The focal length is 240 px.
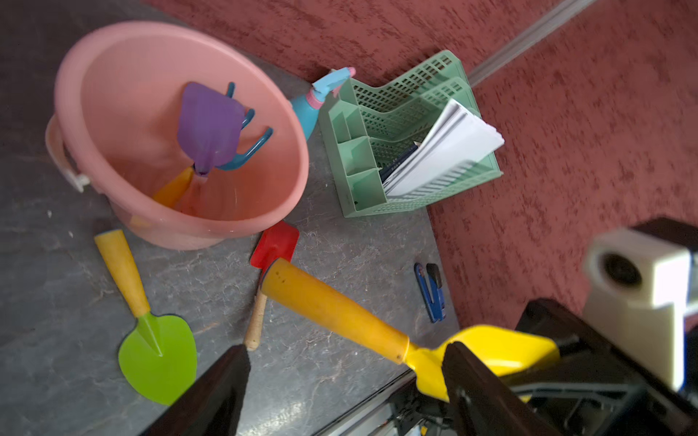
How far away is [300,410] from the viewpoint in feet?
1.289

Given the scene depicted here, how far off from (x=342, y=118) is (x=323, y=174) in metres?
0.146

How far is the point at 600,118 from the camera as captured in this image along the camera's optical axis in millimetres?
587

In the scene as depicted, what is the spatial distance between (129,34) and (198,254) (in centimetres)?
25.4

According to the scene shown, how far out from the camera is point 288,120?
0.321 meters

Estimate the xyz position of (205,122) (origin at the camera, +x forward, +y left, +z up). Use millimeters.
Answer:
(303, 174, 109)

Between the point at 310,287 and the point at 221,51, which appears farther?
the point at 221,51

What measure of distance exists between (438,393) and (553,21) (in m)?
0.894

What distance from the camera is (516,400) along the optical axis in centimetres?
6.6

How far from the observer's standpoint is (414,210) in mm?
817

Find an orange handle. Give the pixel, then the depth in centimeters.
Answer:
(332, 310), 15.6 centimeters

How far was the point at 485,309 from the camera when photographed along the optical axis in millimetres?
755

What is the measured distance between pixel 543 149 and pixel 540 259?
0.279m

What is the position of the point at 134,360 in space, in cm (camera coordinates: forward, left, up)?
(28.5, 24.6, -15.7)

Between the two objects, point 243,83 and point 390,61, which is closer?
point 243,83

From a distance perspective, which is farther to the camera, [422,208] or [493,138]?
[422,208]

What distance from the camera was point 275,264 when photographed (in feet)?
0.530

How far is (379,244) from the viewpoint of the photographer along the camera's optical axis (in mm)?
646
